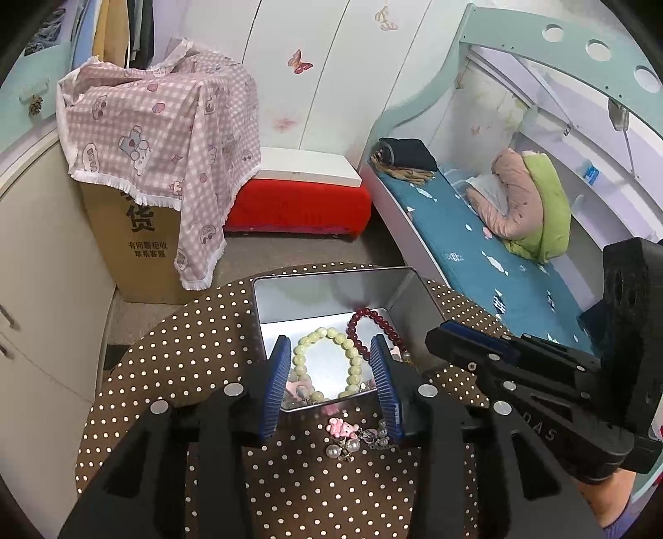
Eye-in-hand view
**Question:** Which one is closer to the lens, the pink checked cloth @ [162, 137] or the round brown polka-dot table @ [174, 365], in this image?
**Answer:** It looks like the round brown polka-dot table is nearer.

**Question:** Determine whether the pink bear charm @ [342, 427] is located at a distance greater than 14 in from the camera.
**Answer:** No

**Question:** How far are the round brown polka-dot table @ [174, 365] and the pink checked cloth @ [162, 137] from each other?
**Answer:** That's roughly 20.9 in.

